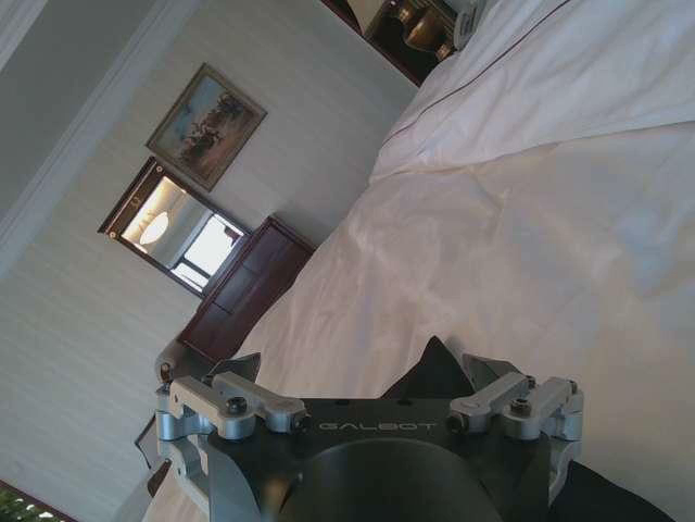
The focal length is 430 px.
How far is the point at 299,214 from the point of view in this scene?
3.50 metres

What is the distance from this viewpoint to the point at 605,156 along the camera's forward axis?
0.38 meters

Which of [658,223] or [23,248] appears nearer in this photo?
[658,223]

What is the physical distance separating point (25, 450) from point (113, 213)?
215.0cm

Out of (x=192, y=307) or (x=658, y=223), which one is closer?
(x=658, y=223)

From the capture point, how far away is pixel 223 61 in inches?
128.28

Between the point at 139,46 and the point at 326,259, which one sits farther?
the point at 139,46

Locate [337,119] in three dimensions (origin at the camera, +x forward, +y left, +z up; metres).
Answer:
(3.417, 0.037, 1.173)

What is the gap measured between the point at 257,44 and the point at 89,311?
8.230 ft

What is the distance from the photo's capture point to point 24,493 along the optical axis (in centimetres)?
358.9

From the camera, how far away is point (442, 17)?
2.14 meters

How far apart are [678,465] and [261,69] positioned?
3.59 meters

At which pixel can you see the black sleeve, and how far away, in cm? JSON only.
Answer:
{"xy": [431, 369], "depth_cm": 38.2}

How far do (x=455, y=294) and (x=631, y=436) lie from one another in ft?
0.78

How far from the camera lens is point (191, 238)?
3.42 m

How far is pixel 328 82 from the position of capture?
336.3 cm

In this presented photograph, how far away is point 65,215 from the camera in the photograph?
129.54 inches

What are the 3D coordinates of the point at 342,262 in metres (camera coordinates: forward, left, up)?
(1.026, -0.002, 0.006)
